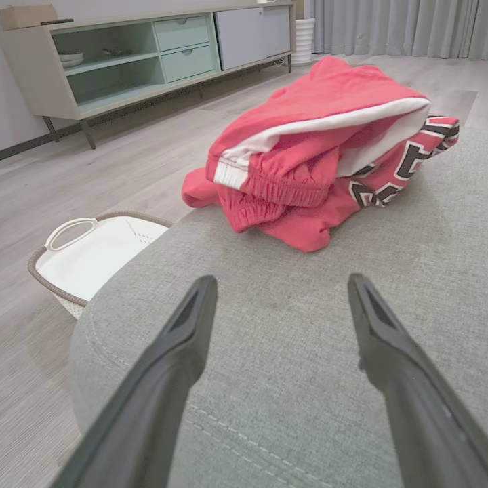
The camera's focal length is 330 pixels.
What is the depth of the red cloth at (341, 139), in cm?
21.3
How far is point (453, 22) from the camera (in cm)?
289.5
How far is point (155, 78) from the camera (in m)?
1.749
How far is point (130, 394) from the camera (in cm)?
6.5
